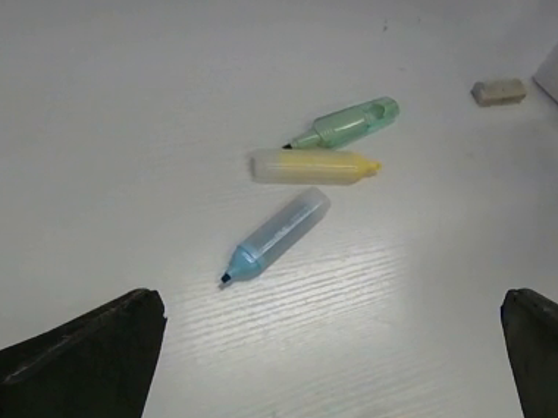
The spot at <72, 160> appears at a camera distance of 41.9 centimetres.
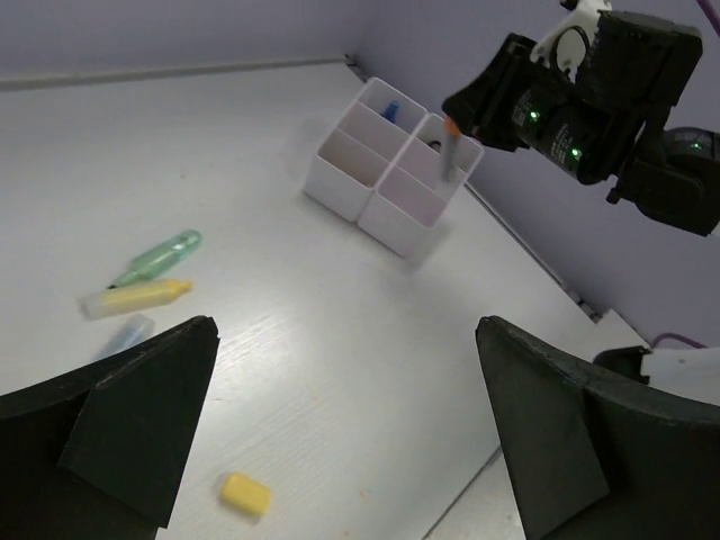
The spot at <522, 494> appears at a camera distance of 11.2 centimetres.
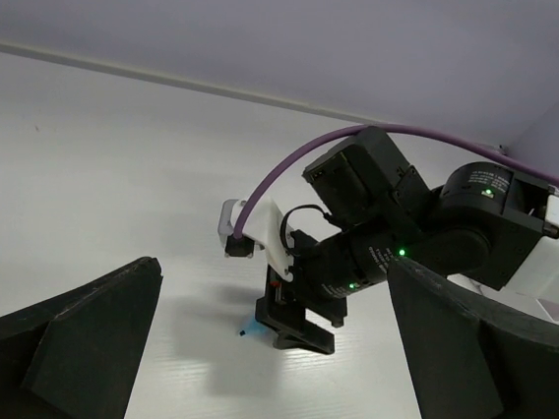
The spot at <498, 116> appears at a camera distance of 85.6 centimetres.
